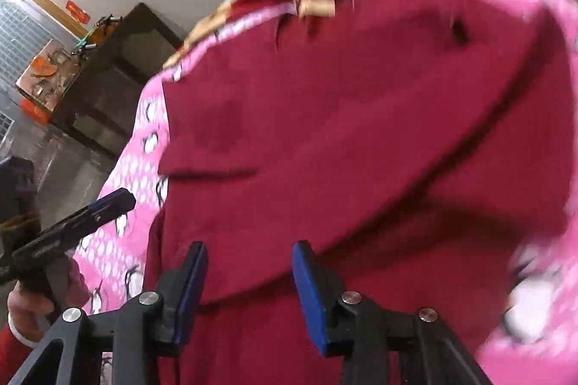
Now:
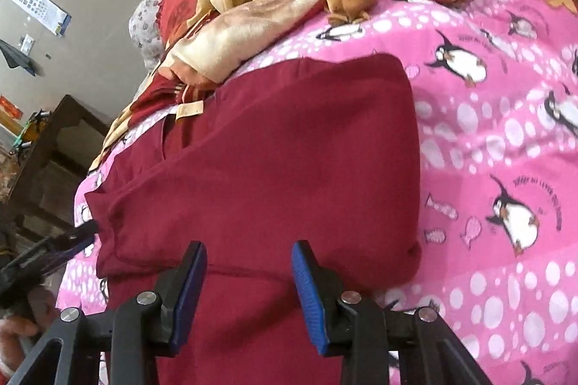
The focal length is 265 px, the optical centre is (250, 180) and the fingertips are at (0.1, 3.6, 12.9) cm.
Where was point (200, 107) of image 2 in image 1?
[331, 10]
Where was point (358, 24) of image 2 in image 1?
out of view
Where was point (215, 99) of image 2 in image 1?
[350, 6]
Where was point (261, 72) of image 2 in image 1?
out of view
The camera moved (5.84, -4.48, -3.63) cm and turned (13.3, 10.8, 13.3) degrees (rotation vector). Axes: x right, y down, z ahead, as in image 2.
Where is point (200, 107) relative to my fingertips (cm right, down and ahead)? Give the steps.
In image 1: (331, 10)
Lens distortion: too large to triangulate
Depth by eye: about 29.6 cm
Right of the camera: about -5.8 cm
Down from the camera: about -8.5 cm
From the fingertips = (right, down, depth) - fingertips = (-5.8, -8.5, 29.6) - (0.1, 3.6, 12.9) = (-5.9, -12.1, 16.7) cm
Between the fingers? no
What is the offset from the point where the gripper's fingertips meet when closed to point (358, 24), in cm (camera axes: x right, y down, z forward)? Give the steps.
In image 1: out of view, so can't triangulate
Depth by eye: about 21.5 cm
Right of the camera: about 10.8 cm
Down from the camera: about -15.6 cm
From the fingertips = (right, down, depth) - fingertips = (10.8, -15.6, 21.5) - (0.1, 3.6, 12.9) = (10.7, -19.2, 8.6) cm
Between the fingers? no
